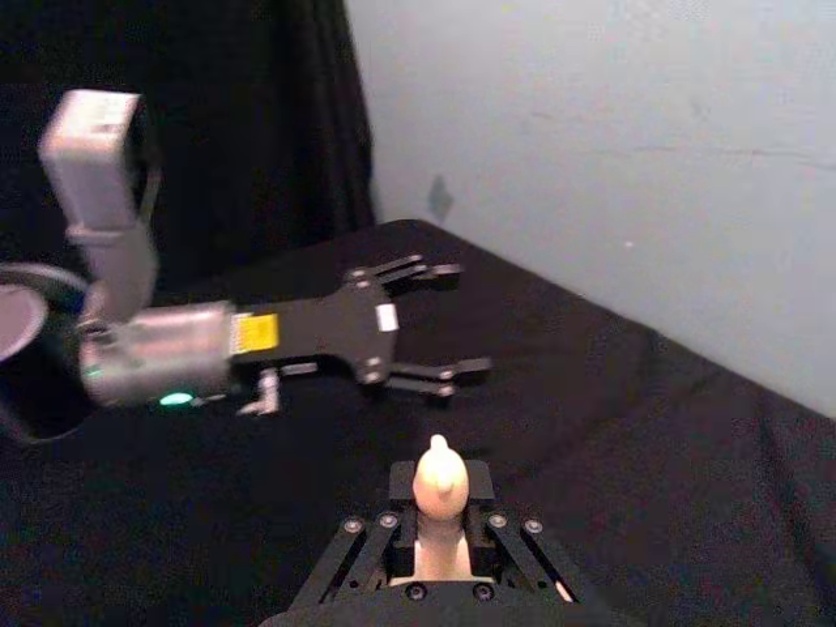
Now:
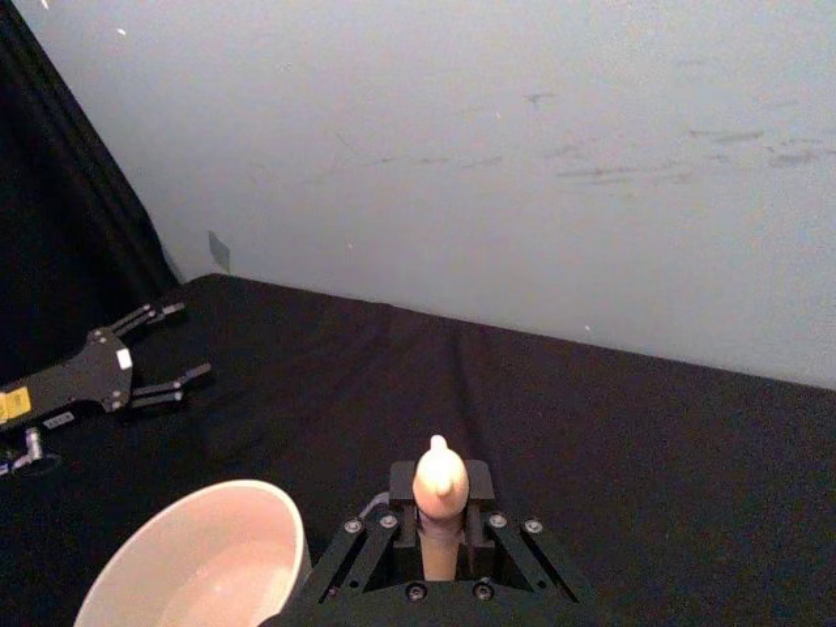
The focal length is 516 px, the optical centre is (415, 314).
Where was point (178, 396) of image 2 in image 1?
[445, 391]
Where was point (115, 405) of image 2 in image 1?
[371, 377]
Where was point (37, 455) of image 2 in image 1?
[272, 406]
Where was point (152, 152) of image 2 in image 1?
[408, 74]
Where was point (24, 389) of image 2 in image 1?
[271, 318]
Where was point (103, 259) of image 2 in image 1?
[316, 174]
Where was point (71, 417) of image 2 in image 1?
[311, 369]
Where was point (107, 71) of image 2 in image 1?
out of view
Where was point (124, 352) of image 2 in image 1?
[388, 308]
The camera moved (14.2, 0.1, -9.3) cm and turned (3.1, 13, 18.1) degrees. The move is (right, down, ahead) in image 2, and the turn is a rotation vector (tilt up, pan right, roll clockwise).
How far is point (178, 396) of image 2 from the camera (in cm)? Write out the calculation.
Match in image 1: (445, 391)
Lens distortion: small
Without the rotation = (445, 391) rotated by (-3.1, -13, -18.1) degrees = (356, 425)
Shift in x = 356 − 178 = 178 px
Pixels from centre = 356 − 415 = -59 px
Depth = (focal length × move right − pixels from centre × move ahead) / shift = (516 × 14.2 − (-59) × (-9.3)) / 178 = (7327.2 − 548.7) / 178 = 6778.5 / 178 = 38.1 cm
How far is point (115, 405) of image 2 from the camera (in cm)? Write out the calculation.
Match in image 1: (371, 377)
Lens distortion: small
Without the rotation = (371, 377) rotated by (-3.1, -13, -18.1) degrees = (278, 439)
Shift in x = 278 − 115 = 163 px
Pixels from centre = 278 − 415 = -137 px
Depth = (focal length × move right − pixels from centre × move ahead) / shift = (516 × 14.2 − (-137) × (-9.3)) / 163 = (7327.2 − 1274.1) / 163 = 6053.1 / 163 = 37.1 cm
